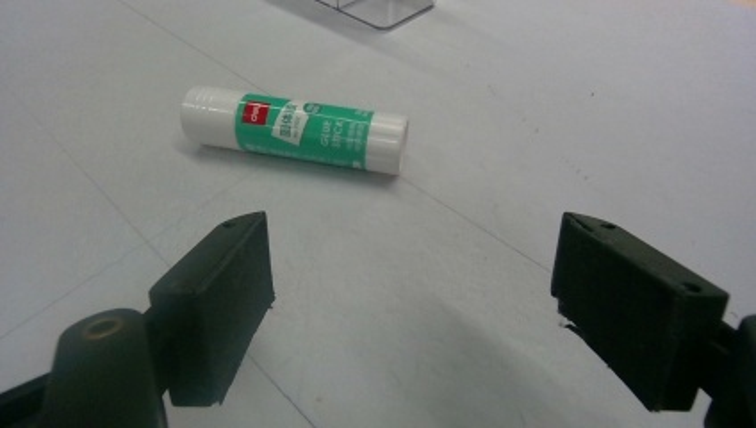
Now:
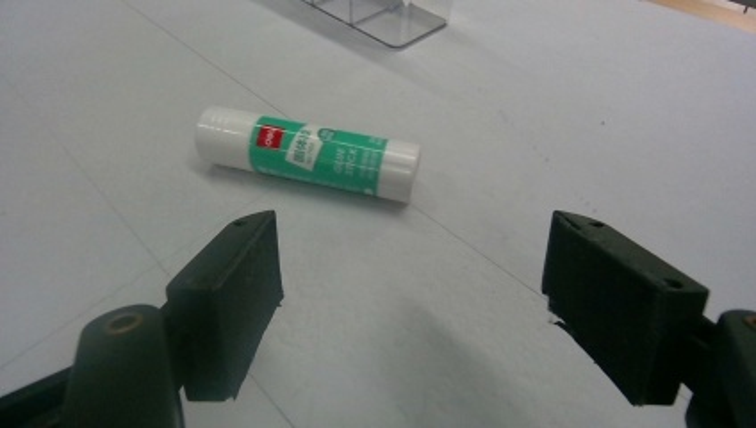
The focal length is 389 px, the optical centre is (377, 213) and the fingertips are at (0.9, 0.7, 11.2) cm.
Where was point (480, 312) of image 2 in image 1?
[472, 278]
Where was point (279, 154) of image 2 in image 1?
[265, 129]
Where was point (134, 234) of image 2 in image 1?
[122, 214]
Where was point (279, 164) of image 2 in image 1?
[265, 141]
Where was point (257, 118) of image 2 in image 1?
[242, 95]
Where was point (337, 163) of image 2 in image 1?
[324, 136]
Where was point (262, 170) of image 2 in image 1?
[249, 147]
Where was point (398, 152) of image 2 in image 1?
[384, 123]
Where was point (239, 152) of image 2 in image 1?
[226, 130]
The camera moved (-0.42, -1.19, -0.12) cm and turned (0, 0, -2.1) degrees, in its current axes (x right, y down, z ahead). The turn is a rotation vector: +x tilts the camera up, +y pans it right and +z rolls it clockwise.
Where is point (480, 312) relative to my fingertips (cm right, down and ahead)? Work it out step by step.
In image 1: (472, 278)
Lens distortion: small
Corrected for the turn = (472, 278) rotated by (0, 0, 2.1) degrees = (470, 281)
Disparity in y = 281 − 312 = -31 px
Pixels from centre = 281 − 213 = 68 px
Depth = (focal length × move down − pixels from centre × move ahead) ÷ disparity = (389 × (-1.19) − 68 × (-0.12)) ÷ (-31) = (-462.91 − (-8.16)) ÷ (-31) = -454.75 ÷ (-31) = 14.7 cm
Right of the camera = (x − centre x) × depth ÷ focal length = (480 − 377) × 14.7 ÷ 389 = 3.9 cm
Down from the camera = (y − centre y) × depth ÷ focal length = (312 − 213) × 14.7 ÷ 389 = 3.7 cm
From the fingertips = (right, down, depth) − fingertips = (3.9, 3.7, 14.7) − (0.9, 0.7, 11.2) = (3.0, 3.0, 3.5) cm
Would closing now pinch that exact spot? no
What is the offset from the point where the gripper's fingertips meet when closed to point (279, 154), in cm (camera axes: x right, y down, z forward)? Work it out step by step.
In image 1: (265, 129)
Lens distortion: small
Corrected for the turn = (265, 129) rotated by (0, 0, 2.1) degrees = (268, 125)
Disparity in y = 125 − 154 = -29 px
Pixels from centre = 125 − 213 = -88 px
Depth = (focal length × move down − pixels from centre × move ahead) ÷ disparity = (389 × (-1.19) − (-88) × (-0.12)) ÷ (-29) = (-462.91 − 10.56) ÷ (-29) = -473.47 ÷ (-29) = 16.3 cm
Right of the camera = (x − centre x) × depth ÷ focal length = (279 − 377) × 16.3 ÷ 389 = -4.1 cm
Down from the camera = (y − centre y) × depth ÷ focal length = (154 − 213) × 16.3 ÷ 389 = -2.5 cm
From the fingertips = (right, down, depth) − fingertips = (-4.1, -2.5, 16.3) − (0.9, 0.7, 11.2) = (-5.0, -3.2, 5.1) cm
Would closing now pinch that exact spot? no
